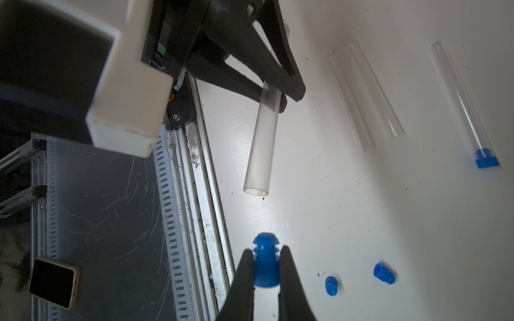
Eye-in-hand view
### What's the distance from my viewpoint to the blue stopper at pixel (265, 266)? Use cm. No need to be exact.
9

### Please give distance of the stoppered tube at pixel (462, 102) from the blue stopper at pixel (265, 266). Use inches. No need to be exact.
12

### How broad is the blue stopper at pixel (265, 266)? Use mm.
12

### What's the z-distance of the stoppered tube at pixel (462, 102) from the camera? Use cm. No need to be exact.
23

